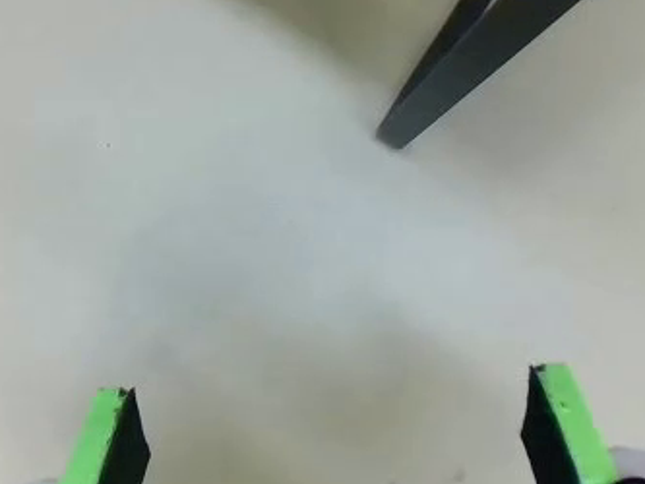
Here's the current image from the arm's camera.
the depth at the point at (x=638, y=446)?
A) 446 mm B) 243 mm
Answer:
B
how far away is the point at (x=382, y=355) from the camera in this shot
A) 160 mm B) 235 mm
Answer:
B
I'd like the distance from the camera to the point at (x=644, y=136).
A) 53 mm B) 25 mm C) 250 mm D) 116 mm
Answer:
C
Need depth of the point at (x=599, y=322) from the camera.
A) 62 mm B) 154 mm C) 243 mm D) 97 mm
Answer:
C
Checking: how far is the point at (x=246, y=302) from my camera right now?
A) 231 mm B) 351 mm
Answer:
A
